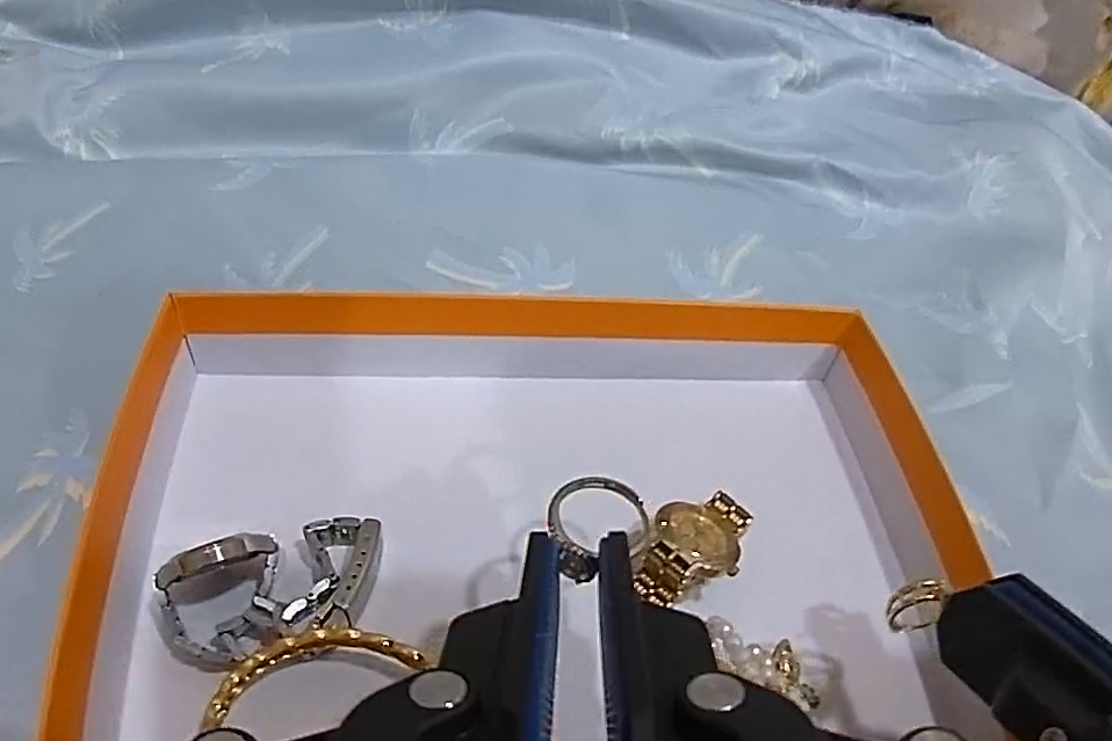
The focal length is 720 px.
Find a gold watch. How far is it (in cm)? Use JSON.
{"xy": [691, 546], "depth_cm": 16.4}
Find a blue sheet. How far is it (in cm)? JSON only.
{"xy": [749, 138], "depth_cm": 30.3}
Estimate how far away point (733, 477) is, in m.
0.20
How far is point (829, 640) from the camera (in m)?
0.17
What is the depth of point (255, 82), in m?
0.28
